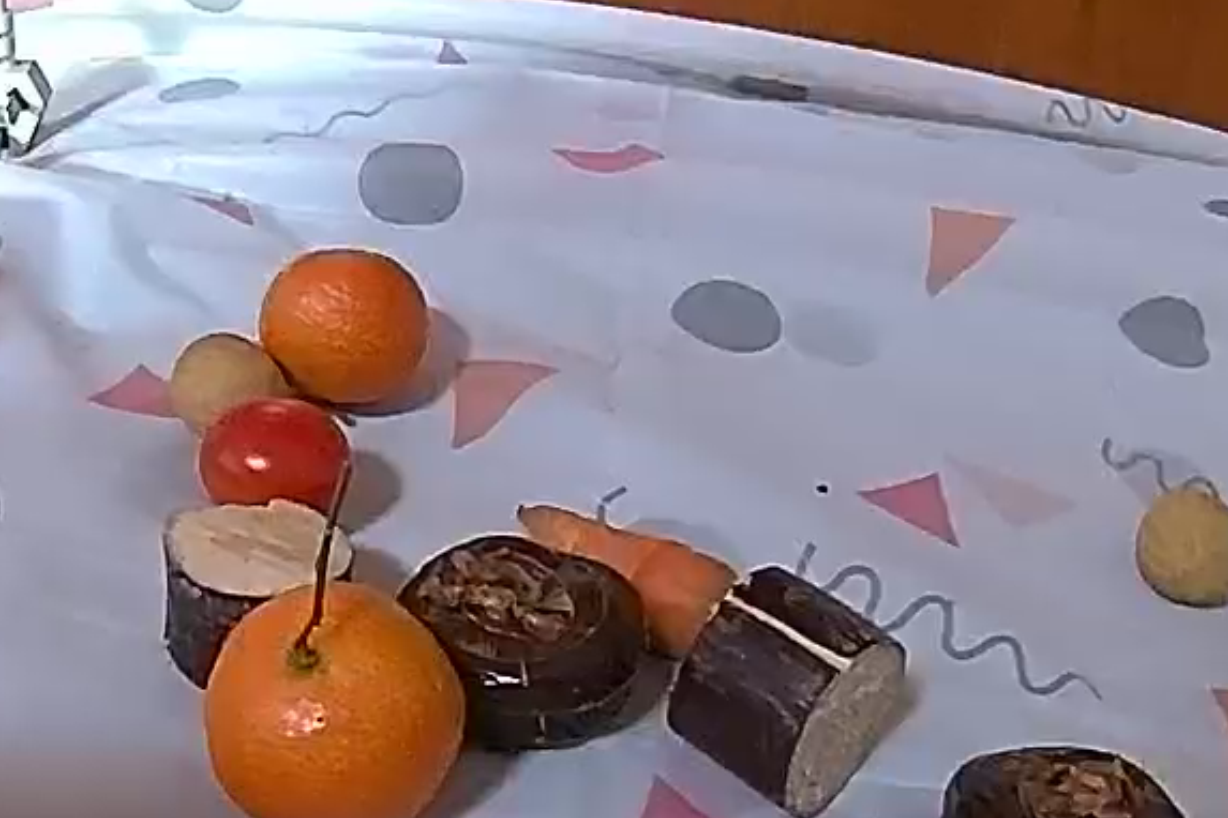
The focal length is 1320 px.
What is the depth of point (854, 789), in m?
0.23
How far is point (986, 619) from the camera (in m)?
0.27
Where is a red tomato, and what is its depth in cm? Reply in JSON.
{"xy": [275, 452], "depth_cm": 25.8}
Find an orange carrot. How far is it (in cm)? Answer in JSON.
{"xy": [629, 559], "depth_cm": 24.9}
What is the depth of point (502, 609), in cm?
22.5
